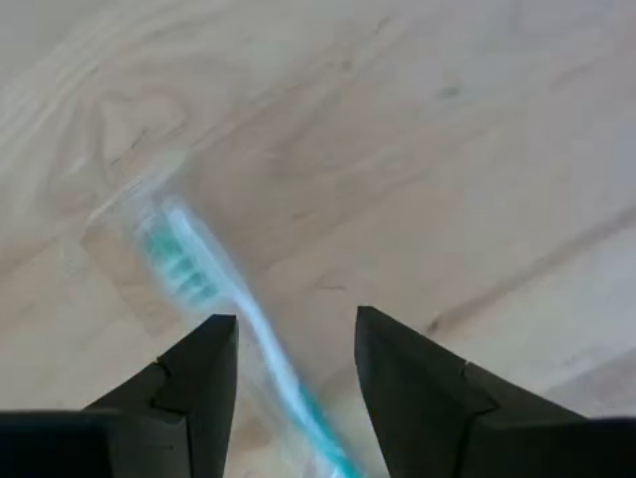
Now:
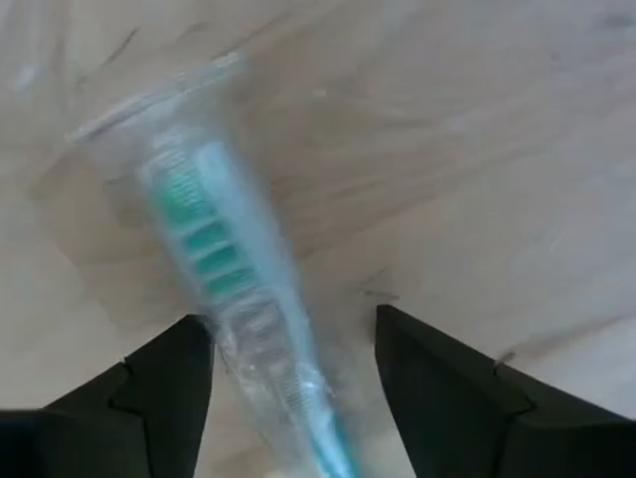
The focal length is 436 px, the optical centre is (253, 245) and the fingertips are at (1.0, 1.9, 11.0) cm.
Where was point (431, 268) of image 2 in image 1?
[365, 264]
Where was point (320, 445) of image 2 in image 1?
[295, 412]
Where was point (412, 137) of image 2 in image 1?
[336, 177]
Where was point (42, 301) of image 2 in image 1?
[92, 316]
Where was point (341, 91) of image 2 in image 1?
[284, 153]
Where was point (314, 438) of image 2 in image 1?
[289, 408]
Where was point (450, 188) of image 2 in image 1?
[368, 208]
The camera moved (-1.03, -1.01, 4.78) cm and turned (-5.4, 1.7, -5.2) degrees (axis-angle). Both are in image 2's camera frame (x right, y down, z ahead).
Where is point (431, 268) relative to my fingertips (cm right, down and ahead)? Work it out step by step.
Match in image 1: (365, 264)
Lens distortion: small
Corrected for the turn = (365, 264) rotated by (5.4, -1.7, 5.2) degrees = (351, 232)
Shift in x = 351 - 431 = -80 px
Pixels from centre = 351 - 253 = 98 px
Depth = (focal length * move right - pixels from centre * move ahead) / shift = (436 * (-1.03) - 98 * 4.78) / (-80) = (-449.08 - 468.44) / (-80) = -917.52 / (-80) = 11.5 cm
Right of the camera = (x - centre x) * depth / focal length = (431 - 253) * 11.5 / 436 = 4.7 cm
Down from the camera = (y - centre y) * depth / focal length = (268 - 245) * 11.5 / 436 = 0.6 cm
Offset = (right, down, depth) - fingertips = (4.7, 0.6, 11.5) - (1.0, 1.9, 11.0) = (3.7, -1.3, 0.5) cm
Would the fingertips close on that exact spot? maybe
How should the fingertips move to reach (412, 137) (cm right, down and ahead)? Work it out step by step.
Match in image 1: (336, 177)
Lens distortion: small
Corrected for the turn = (336, 177) rotated by (5.4, -1.7, 5.2) degrees = (332, 142)
Shift in x = 332 - 412 = -80 px
Pixels from centre = 332 - 253 = 79 px
Depth = (focal length * move right - pixels from centre * move ahead) / shift = (436 * (-1.03) - 79 * 4.78) / (-80) = (-449.08 - 377.62) / (-80) = -826.7 / (-80) = 10.3 cm
Right of the camera = (x - centre x) * depth / focal length = (412 - 253) * 10.3 / 436 = 3.8 cm
Down from the camera = (y - centre y) * depth / focal length = (137 - 245) * 10.3 / 436 = -2.6 cm
Offset = (right, down, depth) - fingertips = (3.8, -2.6, 10.3) - (1.0, 1.9, 11.0) = (2.8, -4.5, -0.7) cm
Would the fingertips close on that exact spot? no
